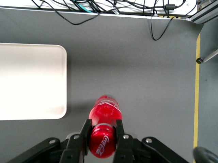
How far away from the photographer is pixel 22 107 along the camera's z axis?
45.9cm

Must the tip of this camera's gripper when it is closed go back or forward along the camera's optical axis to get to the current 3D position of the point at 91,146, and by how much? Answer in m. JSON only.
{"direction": "back", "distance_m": 0.033}

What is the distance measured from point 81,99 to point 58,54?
0.601 ft

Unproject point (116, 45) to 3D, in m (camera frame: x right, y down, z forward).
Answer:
(0.023, -0.137, 0.497)

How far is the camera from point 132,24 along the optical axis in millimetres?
504

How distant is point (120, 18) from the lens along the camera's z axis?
1.636ft

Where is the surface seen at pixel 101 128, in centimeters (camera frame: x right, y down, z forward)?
(-0.9, 4.6, 12.8)

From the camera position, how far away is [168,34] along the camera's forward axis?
1.708 ft

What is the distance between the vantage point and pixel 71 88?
1.569 ft

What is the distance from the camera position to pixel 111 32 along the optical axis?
0.494m

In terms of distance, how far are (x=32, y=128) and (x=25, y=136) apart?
3.7 centimetres

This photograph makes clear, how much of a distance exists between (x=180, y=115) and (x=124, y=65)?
30.5cm

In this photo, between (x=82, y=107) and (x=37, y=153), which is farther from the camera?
(x=82, y=107)

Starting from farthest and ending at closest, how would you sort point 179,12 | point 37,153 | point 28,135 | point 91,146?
point 179,12
point 28,135
point 91,146
point 37,153

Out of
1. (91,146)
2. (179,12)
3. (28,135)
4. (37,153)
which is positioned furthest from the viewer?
(179,12)

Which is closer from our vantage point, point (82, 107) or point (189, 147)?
point (82, 107)

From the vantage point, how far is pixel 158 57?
1.693 ft

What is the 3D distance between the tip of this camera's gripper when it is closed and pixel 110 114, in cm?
1.9

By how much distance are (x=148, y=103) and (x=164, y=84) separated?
101 mm

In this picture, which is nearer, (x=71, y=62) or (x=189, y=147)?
(x=71, y=62)

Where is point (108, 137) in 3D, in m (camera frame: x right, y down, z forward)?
(-0.002, 0.052, 0.121)

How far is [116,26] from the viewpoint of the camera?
1.630ft

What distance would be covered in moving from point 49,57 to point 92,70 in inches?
6.31

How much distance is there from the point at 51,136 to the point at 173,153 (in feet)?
1.594

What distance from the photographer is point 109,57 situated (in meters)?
0.494

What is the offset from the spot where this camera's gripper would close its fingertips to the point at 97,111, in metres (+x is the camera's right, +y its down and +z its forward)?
(-0.008, -0.013, 0.022)

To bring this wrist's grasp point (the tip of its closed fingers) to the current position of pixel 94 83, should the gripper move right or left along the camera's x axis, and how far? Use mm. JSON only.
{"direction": "left", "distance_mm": 51}
